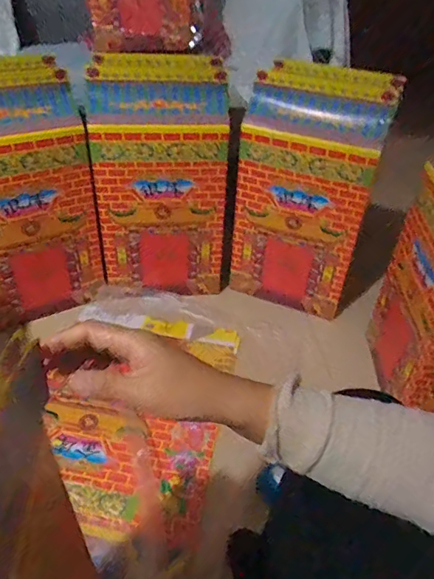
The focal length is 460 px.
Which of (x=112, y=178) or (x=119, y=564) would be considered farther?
(x=112, y=178)

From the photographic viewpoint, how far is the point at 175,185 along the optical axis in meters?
1.126

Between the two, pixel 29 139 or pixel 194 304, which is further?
pixel 194 304

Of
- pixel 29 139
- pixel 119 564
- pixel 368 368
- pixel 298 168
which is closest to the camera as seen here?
pixel 119 564

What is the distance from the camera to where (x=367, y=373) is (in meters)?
1.182

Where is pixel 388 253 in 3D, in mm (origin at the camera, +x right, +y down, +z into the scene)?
(398, -83, 1057)

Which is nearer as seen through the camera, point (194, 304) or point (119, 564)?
point (119, 564)

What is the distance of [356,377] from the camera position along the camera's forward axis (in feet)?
3.906

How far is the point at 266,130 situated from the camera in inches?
41.22

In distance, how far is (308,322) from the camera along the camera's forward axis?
1.274m

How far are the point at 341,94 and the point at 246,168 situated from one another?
0.269 metres

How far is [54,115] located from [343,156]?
639 millimetres

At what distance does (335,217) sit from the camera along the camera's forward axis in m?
1.110

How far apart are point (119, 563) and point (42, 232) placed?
29.12 inches

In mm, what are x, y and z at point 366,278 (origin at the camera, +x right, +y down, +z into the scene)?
(375, -29, 1143)

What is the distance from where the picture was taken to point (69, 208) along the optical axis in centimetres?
111.2

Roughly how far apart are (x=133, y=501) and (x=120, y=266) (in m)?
0.609

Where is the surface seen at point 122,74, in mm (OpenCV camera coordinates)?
(-208, -475, 1010)

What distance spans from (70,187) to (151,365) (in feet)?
2.728

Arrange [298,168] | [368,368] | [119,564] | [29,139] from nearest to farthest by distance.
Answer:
[119,564], [29,139], [298,168], [368,368]

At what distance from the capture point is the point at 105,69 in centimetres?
100.3

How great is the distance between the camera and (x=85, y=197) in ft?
3.630

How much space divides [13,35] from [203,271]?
113.8 cm
